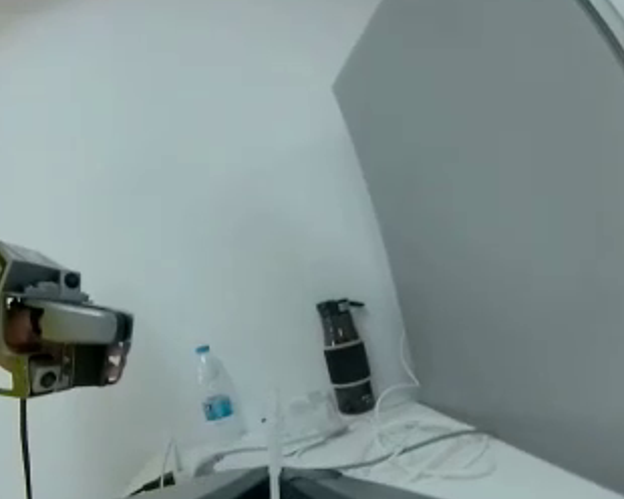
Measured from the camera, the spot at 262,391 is 61.7 centimeters away.
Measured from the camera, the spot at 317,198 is 75.8 centimeters away.
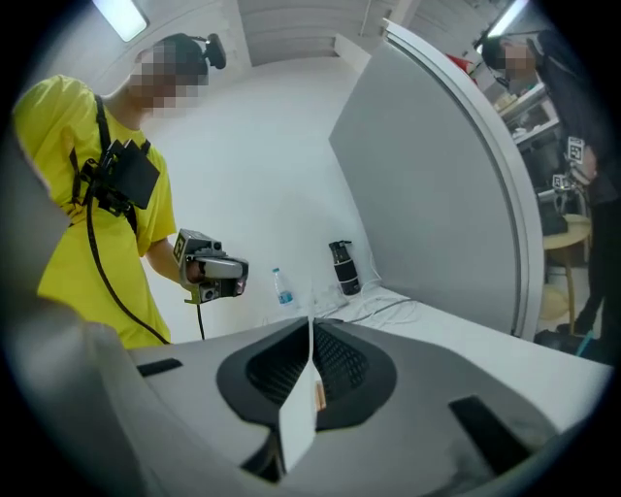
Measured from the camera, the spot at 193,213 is 65.7 centimeters away.
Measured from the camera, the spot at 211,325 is 63.1 centimeters away.
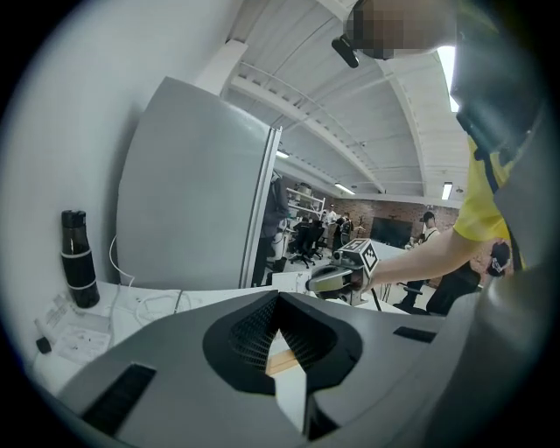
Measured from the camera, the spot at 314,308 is 7.0 centimeters away.
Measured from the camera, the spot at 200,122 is 35.4 centimeters away.
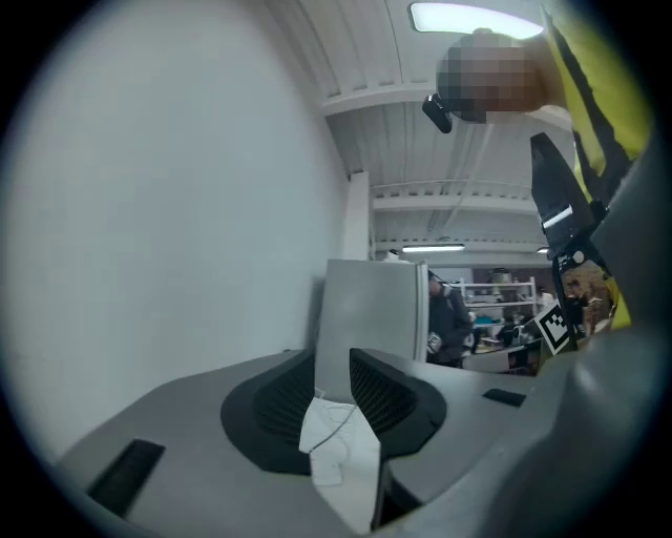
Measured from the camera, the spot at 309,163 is 85.6 centimeters away.
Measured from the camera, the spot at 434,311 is 127.0 centimeters away.
